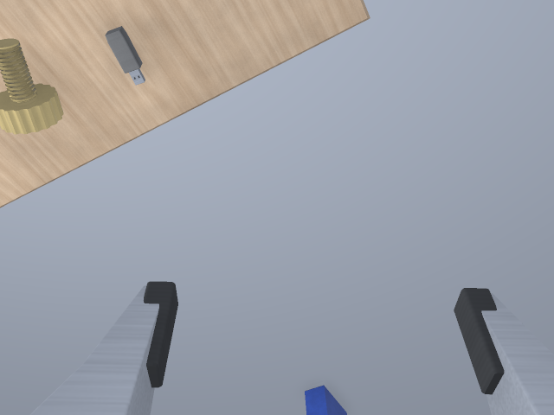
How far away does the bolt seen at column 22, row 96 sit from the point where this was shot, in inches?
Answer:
About 14.9 inches from the camera.
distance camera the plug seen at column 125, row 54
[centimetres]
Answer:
38.3 centimetres from the camera.
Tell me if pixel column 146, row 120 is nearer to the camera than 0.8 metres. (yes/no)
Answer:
yes
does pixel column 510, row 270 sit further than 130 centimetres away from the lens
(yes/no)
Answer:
yes
